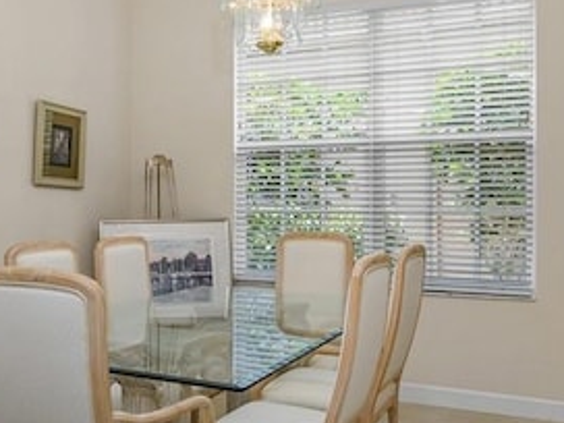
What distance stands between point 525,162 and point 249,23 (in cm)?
206

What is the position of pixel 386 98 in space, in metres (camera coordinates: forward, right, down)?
(4.56, 0.65, -0.72)

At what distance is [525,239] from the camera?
4.30 meters

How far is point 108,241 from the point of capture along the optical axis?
346 centimetres

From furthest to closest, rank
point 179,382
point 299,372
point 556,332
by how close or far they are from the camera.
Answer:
point 556,332, point 299,372, point 179,382

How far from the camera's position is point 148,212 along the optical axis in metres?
5.09

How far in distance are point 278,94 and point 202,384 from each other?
312 centimetres

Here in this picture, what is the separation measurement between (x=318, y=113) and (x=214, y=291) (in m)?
1.39

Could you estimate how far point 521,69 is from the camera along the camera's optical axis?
4283 mm

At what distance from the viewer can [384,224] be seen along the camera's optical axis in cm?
457

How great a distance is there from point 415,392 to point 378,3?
2.44m

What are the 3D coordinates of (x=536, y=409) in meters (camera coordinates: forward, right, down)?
(4.22, 1.43, 1.13)

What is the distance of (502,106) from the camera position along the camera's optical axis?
4310mm

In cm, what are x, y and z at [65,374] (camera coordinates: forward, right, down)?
(167, -53, 40)

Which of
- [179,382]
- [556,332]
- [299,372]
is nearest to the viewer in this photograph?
[179,382]

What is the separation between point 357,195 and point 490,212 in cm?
80

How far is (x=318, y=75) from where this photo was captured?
4.74 metres

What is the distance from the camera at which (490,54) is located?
4.34m

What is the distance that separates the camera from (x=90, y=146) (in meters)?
4.69

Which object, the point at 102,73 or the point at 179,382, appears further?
the point at 102,73

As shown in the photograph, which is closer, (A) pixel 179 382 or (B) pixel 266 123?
(A) pixel 179 382

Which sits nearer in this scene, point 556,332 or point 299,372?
point 299,372

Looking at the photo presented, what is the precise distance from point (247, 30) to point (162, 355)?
1493mm
